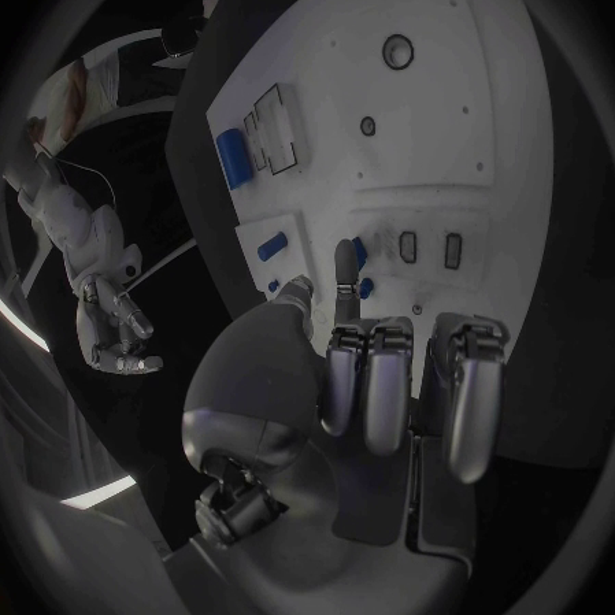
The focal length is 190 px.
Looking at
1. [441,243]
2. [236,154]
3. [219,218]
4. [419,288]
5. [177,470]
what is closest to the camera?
[441,243]

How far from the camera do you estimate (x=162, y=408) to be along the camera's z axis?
3.627ft

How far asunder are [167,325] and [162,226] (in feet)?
1.905

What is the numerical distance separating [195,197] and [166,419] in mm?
1420

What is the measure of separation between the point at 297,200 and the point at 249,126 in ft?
0.305

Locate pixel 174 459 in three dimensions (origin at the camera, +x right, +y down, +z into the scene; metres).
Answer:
(-1.068, 0.976, 1.089)

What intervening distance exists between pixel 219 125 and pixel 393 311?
0.315 meters

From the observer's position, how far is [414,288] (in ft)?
0.525

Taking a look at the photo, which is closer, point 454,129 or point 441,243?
point 454,129

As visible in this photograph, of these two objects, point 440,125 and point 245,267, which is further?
point 245,267

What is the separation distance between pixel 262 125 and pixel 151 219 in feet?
4.414

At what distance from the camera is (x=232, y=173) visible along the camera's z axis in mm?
199

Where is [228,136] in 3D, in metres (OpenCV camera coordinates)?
(-0.099, -0.166, 0.179)

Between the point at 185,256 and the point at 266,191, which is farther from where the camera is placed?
the point at 185,256

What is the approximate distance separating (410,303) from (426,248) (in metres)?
0.056

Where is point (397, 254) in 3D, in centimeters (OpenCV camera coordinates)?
(7.8, -3.7, 14.8)

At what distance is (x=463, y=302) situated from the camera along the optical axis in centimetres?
13.0

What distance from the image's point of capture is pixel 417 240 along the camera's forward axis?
130mm

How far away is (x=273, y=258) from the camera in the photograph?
260mm

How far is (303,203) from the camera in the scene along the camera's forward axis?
197 millimetres

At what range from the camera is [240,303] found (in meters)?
0.485

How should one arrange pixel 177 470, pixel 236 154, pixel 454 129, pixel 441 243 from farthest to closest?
pixel 177 470
pixel 236 154
pixel 441 243
pixel 454 129

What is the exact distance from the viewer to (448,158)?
86 millimetres
